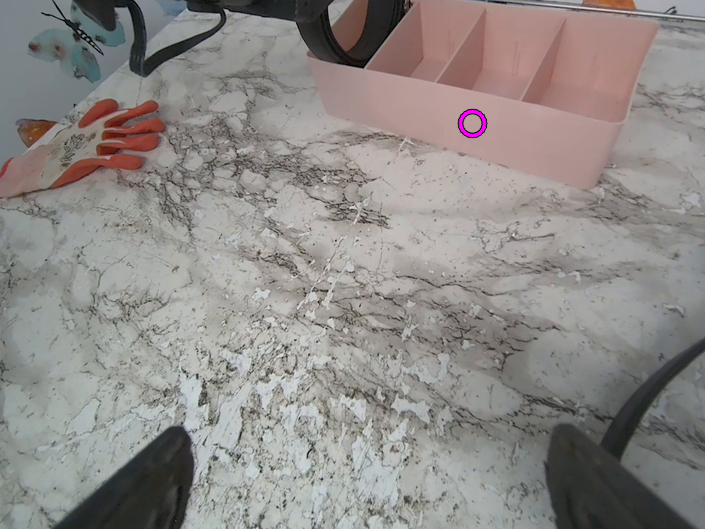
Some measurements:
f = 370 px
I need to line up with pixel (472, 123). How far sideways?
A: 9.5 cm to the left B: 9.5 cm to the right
B: 9.5 cm to the right
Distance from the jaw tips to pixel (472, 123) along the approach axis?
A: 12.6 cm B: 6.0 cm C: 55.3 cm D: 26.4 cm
D: 26.4 cm
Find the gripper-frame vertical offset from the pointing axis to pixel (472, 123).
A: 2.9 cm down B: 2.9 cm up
B: 2.9 cm up
